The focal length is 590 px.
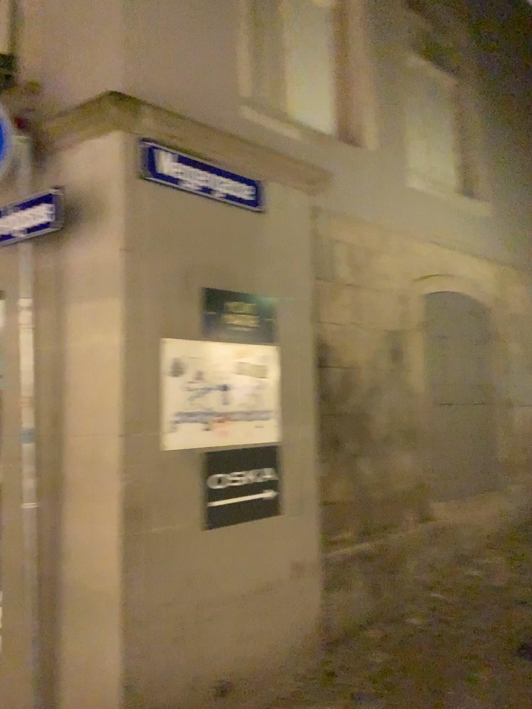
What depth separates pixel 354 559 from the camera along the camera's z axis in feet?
12.8

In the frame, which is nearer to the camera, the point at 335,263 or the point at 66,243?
the point at 66,243

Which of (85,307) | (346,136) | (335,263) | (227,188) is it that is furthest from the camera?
(346,136)

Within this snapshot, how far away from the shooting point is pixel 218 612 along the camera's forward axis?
9.96 feet

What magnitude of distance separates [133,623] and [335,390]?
1.86 metres

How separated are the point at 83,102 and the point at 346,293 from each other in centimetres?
203

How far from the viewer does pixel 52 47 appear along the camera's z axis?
3586 mm

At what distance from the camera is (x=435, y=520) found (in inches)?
179

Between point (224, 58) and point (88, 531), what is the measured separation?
2762 millimetres

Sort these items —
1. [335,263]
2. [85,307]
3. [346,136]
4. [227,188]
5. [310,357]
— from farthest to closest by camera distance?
1. [346,136]
2. [335,263]
3. [310,357]
4. [227,188]
5. [85,307]

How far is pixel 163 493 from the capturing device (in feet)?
9.51

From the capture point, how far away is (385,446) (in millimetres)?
4246

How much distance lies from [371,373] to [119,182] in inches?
86.2

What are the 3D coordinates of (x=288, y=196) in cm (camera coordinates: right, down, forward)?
(14, -93, 366)

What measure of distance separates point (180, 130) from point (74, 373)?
4.57ft

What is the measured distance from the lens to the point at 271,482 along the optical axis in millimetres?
3369

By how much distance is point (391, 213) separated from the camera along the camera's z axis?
455 centimetres

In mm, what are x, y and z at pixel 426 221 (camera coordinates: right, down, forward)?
(1327, -1027, 4855)

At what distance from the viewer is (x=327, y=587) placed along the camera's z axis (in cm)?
364

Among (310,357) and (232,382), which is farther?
(310,357)

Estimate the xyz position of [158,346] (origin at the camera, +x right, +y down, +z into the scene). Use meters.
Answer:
(-0.53, 0.00, 2.95)

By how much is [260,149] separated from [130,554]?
7.72 ft

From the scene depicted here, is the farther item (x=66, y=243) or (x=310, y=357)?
(x=310, y=357)
